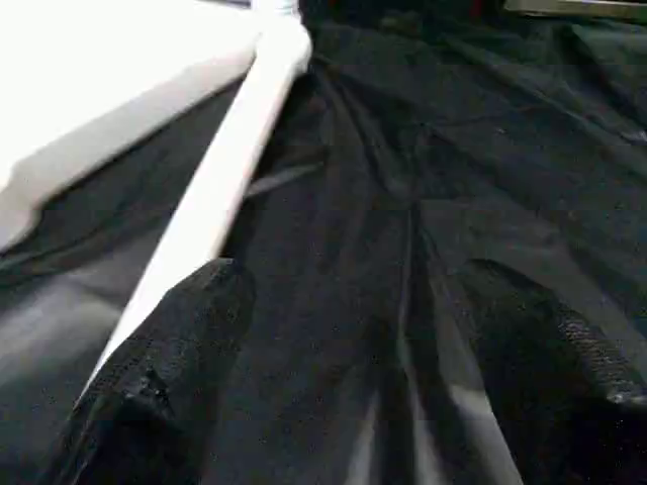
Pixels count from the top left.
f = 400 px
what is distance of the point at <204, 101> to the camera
34 cm

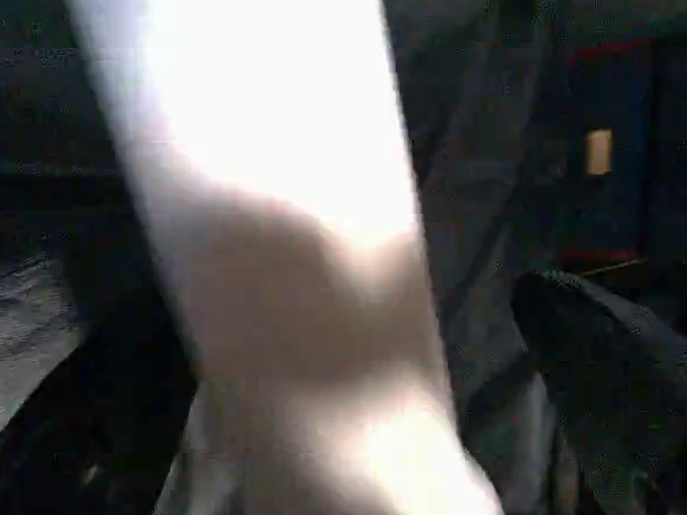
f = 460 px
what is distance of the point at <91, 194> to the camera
14 cm

